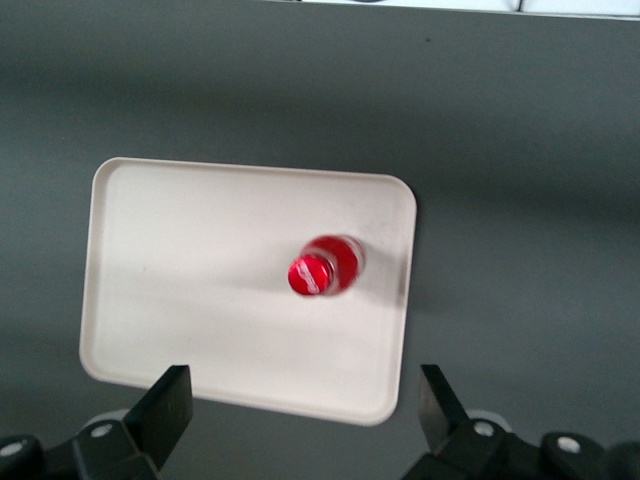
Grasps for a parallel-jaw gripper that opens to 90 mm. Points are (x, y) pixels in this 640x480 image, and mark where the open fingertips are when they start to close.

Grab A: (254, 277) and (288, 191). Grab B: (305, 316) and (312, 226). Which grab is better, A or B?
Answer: B

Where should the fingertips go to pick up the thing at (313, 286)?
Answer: [[318, 240], [321, 305]]

